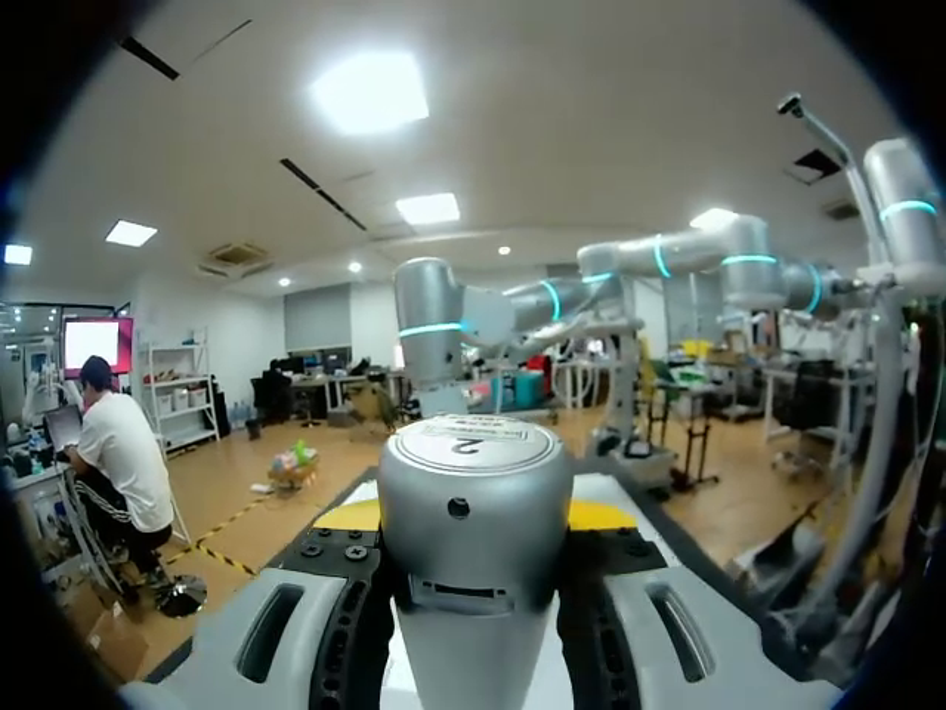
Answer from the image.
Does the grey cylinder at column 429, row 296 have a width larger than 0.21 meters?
no
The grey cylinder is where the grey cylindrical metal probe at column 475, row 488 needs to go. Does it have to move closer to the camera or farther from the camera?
farther
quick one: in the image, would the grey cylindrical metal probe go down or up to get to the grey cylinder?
up
